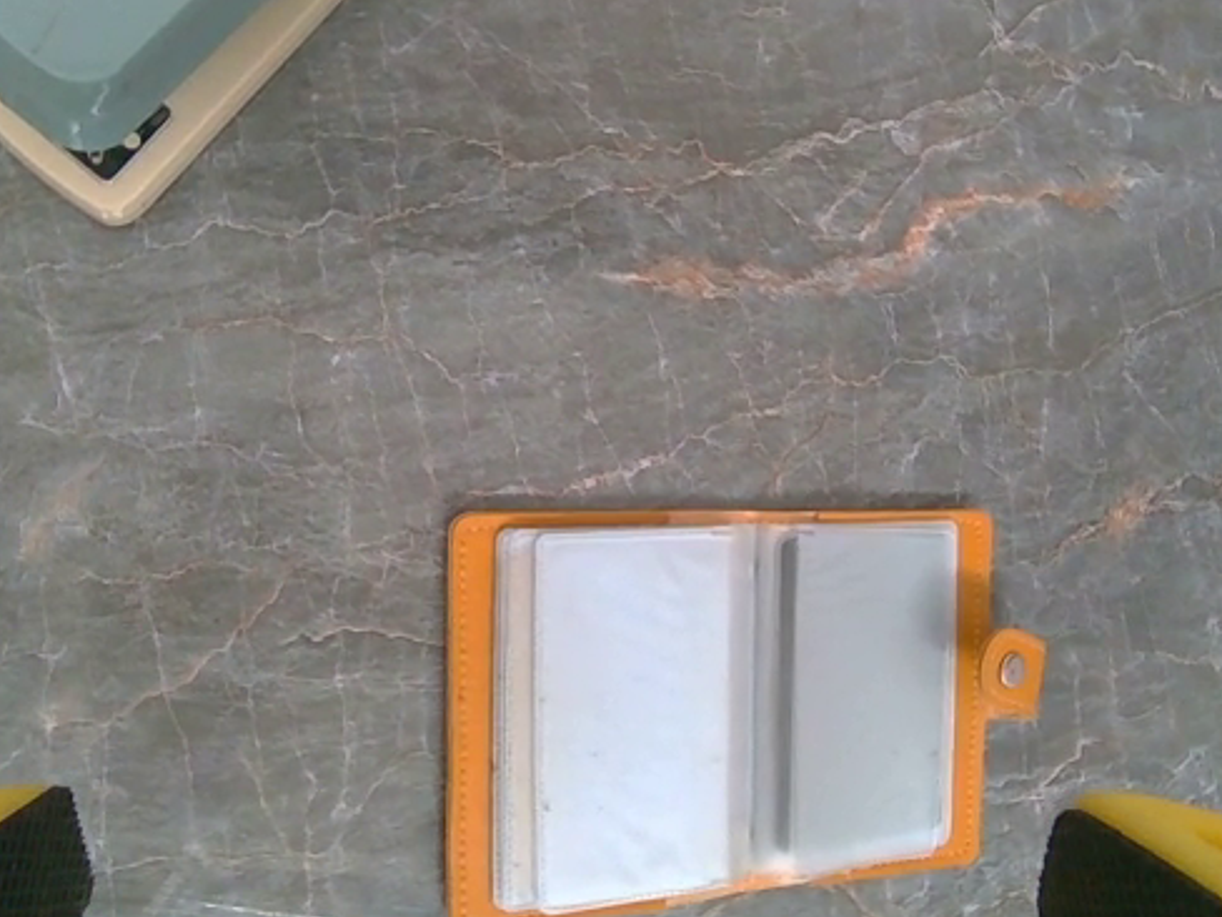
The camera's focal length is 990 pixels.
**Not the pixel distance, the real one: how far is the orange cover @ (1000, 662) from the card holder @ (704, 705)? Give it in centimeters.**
It comes to 8.1 centimeters.

